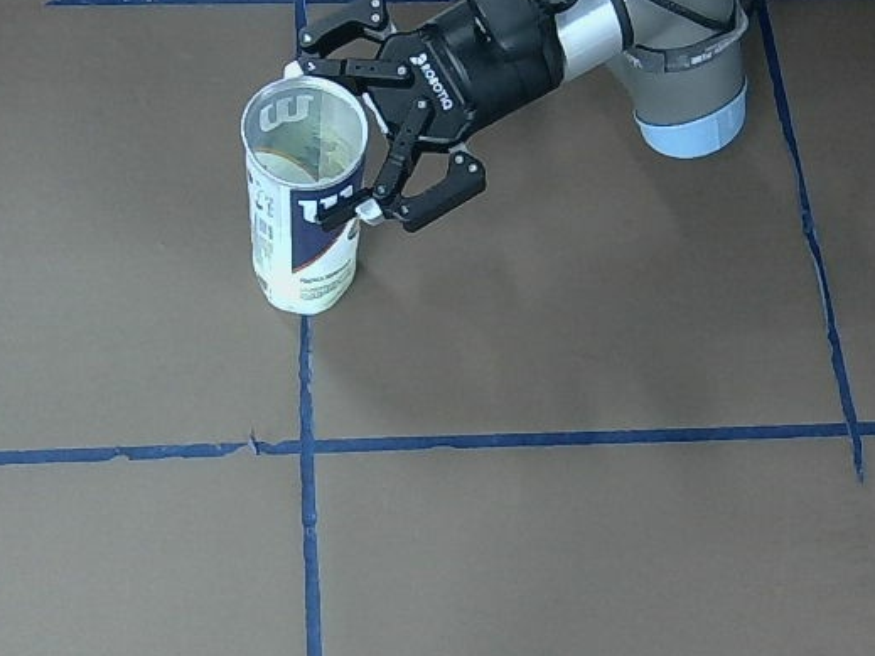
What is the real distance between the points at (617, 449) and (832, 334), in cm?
19.7
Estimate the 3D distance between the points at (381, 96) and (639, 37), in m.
0.162
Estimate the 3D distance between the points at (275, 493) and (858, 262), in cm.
49.0
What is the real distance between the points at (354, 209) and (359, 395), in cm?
19.0
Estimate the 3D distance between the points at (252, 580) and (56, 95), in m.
0.429
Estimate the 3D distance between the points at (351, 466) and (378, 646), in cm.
12.6
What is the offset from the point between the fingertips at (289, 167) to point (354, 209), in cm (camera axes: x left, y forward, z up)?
-4.1, -1.8, -2.8
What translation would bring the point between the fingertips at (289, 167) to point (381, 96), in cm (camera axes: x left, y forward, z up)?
-5.8, -0.9, 4.3
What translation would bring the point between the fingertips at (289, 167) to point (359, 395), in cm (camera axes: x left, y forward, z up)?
-4.1, 12.7, -15.1
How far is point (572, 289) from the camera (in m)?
0.895
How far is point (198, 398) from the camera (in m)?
0.847
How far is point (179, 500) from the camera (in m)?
0.817
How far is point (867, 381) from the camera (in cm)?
87.8
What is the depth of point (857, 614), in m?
0.806
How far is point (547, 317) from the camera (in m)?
0.883
